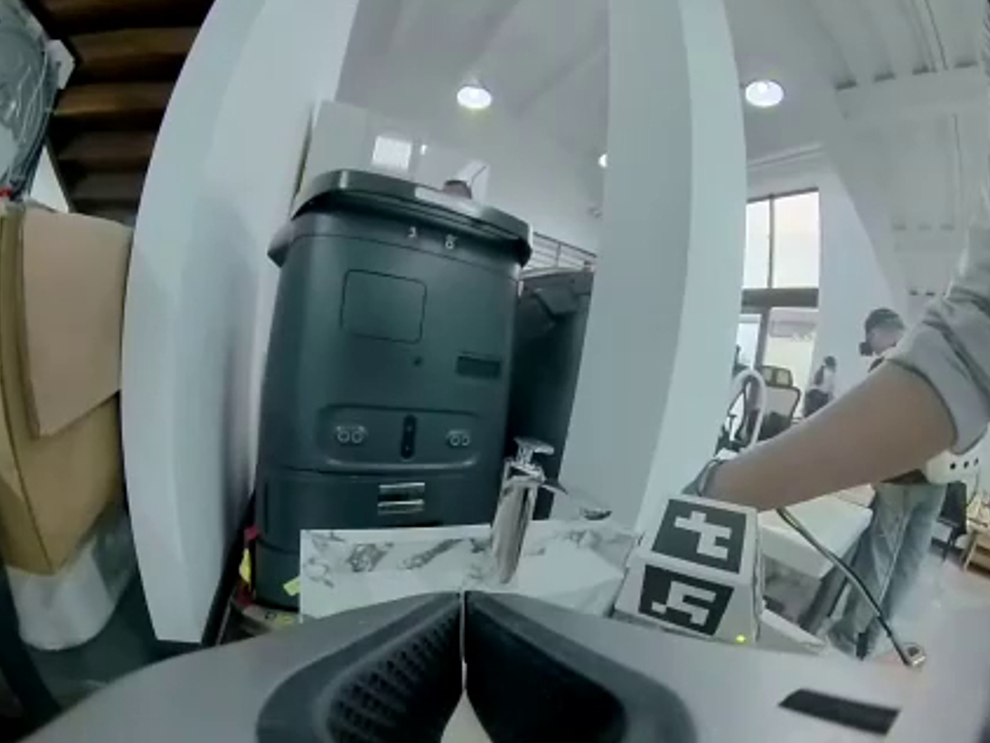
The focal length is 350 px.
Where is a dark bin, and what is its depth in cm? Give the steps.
Pixel: (395, 378)
Edge pixels: (264, 384), (510, 401)
Size in the image = sqrt((510 - 264)^2 + (401 - 384)^2) = 247 px
Real size: about 54.5 cm
Depth = focal length * real size / size in the image = 350 * 54.5 / 247 = 77.2 cm
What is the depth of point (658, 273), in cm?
58.9
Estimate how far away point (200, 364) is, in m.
0.60
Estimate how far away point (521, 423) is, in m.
1.16
